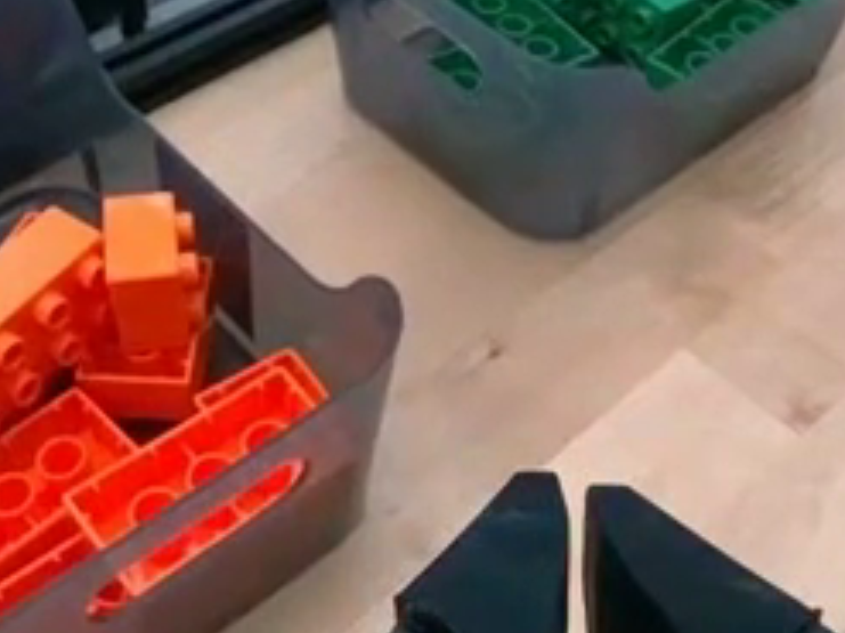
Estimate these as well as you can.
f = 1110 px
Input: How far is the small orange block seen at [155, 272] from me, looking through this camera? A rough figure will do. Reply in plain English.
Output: In this image, the depth of the small orange block seen at [155, 272] is roughly 30 cm.
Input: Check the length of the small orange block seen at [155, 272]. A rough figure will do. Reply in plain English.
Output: In the real world, the longest dimension of the small orange block seen at [155, 272] is about 4 cm.
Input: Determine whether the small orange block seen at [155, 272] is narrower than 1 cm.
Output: no
